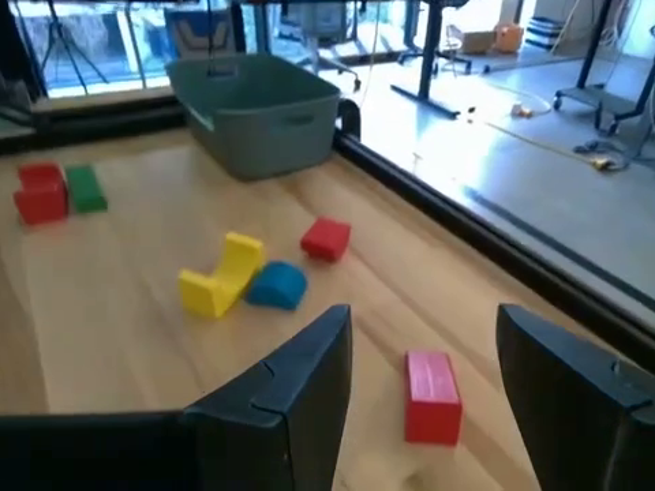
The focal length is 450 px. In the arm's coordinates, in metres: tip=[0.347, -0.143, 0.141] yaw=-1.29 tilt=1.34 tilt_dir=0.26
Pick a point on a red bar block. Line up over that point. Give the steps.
Red bar block: pixel (430, 396)
Going straight down, the gripper lands: below the image
Error right in the image: about 0.023 m
Error up in the image: about 0.079 m
Image right, in the arm's axes = (cos(yaw), sin(yaw)) = (cos(-1.29), sin(-1.29)) = (0.277, -0.961)
Image up, in the arm's axes = (-sin(yaw), cos(yaw)) = (0.961, 0.277)
Move = error right * image right + error up * image up = 0.023 * (0.277, -0.961) + 0.079 * (0.961, 0.277) = (0.082, 0.000) m
Target = tip + move = (0.347, -0.143) + (0.082, 0.000) = (0.429, -0.143) m
Length of the move = sqrt(0.082^2 + 0.000^2) = 0.082 m
Lined up before the move (within 0.02 m)? 0.082 >= 0.02, so no
